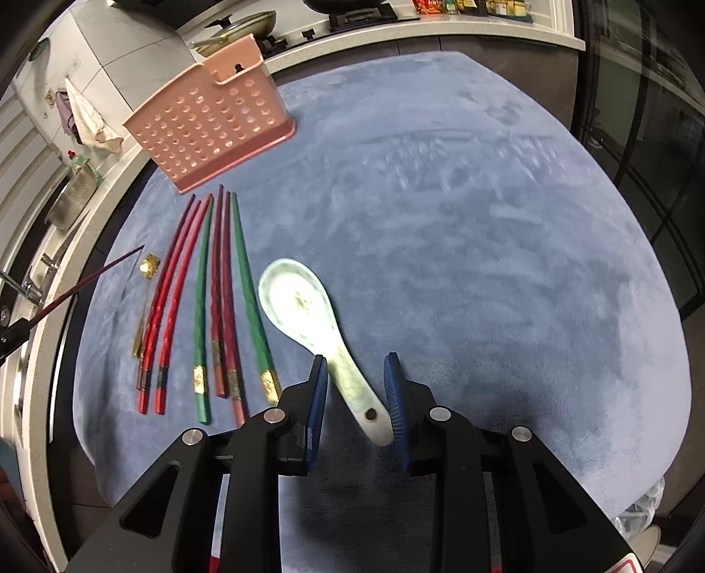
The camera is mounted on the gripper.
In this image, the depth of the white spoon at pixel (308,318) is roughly sixteen centimetres.
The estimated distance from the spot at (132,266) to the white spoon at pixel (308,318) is thirty centimetres.
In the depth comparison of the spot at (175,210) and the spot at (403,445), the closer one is the spot at (403,445).
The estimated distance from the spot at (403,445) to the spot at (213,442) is six centimetres.
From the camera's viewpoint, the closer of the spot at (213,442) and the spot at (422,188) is the spot at (213,442).
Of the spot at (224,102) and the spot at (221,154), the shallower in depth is the spot at (224,102).
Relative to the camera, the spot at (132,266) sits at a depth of twenty-eight centimetres.
